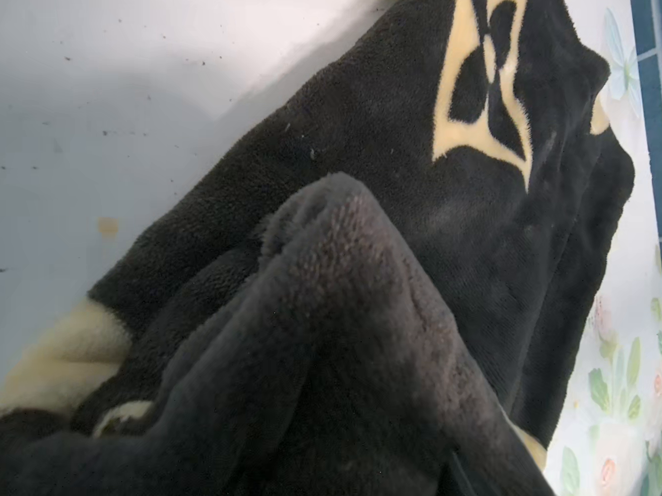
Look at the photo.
The front-to-back separation from the point at column 477, row 1 back to the point at column 622, row 296 is 0.165 metres.
Looking through the camera, the point at column 174, row 314 is about 0.105 metres away.
From where the picture was taken, the point at column 225, row 157 is about 0.123 metres away.
Taking depth into account, the point at column 477, row 1 and the point at column 225, row 157 are 0.138 metres apart.
Relative to the camera, the point at column 102, row 389 sits at a depth of 0.099 metres.
In this image, the depth of the point at column 222, row 105 is roughly 0.135 metres.
